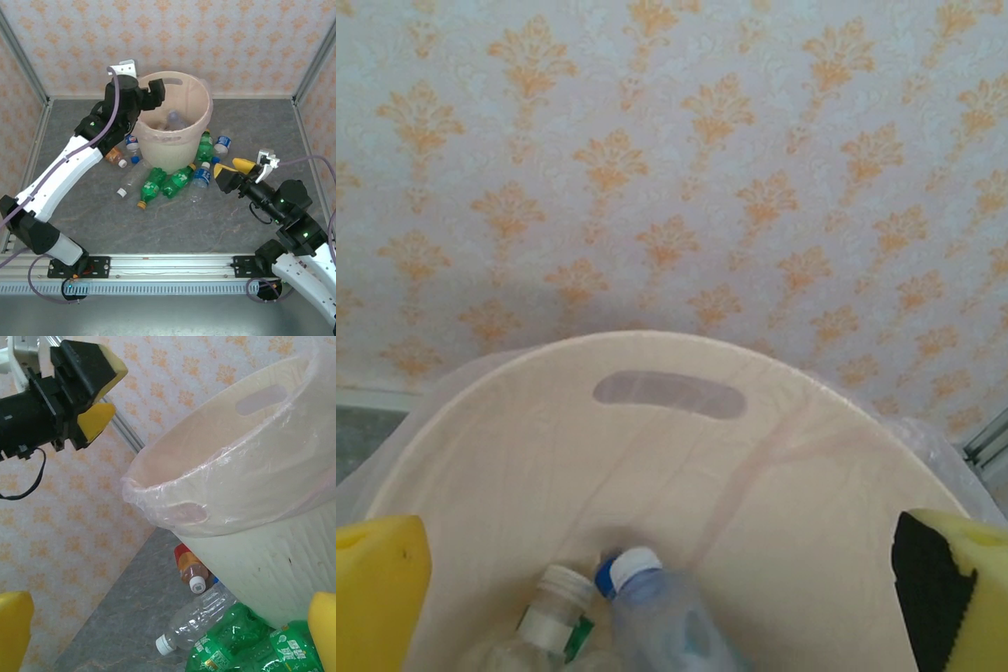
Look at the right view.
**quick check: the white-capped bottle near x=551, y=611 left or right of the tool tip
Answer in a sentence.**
The white-capped bottle near x=551, y=611 lies to the gripper's left.

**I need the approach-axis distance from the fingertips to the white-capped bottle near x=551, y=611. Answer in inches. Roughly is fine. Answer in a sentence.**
The approach-axis offset between the TCP and the white-capped bottle near x=551, y=611 is 8 in.

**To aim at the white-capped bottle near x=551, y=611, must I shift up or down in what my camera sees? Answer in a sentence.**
To point right at the white-capped bottle near x=551, y=611, the image-frame shift for the gripper is down.

